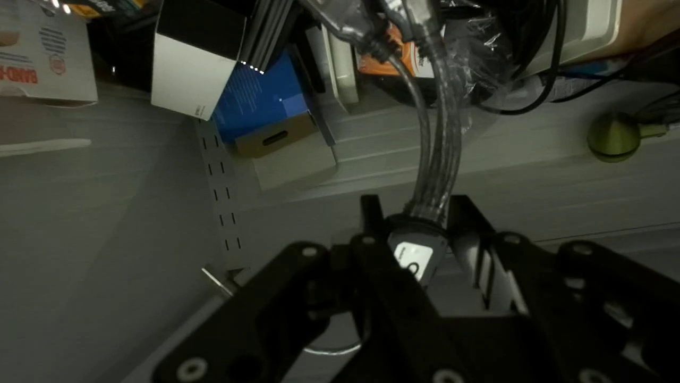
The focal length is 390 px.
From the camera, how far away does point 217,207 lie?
556 millimetres

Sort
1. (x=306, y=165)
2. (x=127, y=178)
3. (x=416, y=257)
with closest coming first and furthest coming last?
(x=416, y=257), (x=127, y=178), (x=306, y=165)

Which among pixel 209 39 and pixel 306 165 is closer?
pixel 209 39

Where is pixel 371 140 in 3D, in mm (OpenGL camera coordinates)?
(39, 70, -523)

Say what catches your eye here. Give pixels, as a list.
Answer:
- multi-ended cable [440,160]

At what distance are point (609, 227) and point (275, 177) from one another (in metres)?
0.422

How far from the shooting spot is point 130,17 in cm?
32.0

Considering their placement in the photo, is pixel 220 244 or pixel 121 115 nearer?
pixel 121 115

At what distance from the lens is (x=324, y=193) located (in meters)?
0.534

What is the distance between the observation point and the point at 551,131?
1.530 ft

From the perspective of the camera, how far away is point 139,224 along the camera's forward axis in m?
0.420

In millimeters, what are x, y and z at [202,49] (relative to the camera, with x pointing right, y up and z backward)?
(-112, 115, -312)

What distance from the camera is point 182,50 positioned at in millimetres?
313

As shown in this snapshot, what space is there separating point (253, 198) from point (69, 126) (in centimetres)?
23.9

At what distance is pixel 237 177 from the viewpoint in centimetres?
54.8

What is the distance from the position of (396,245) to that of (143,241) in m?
0.355

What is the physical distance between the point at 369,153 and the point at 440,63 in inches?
14.54

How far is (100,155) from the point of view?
389mm
